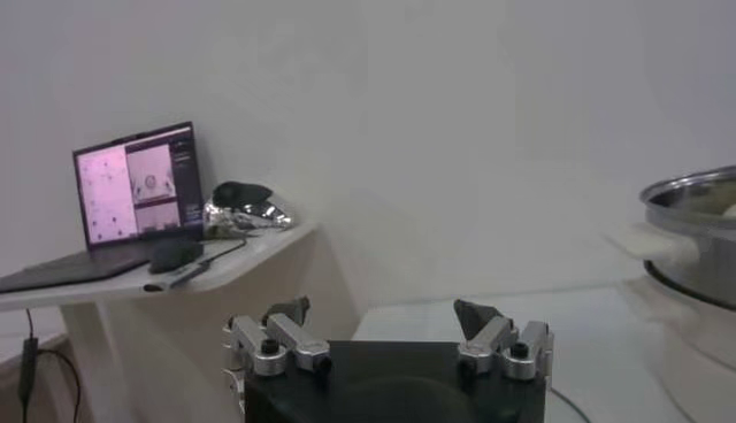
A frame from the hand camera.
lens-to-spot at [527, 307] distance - 663 millimeters.
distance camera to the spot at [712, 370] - 322 millimeters.
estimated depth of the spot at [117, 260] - 705 millimeters.
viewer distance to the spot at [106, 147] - 911 millimeters.
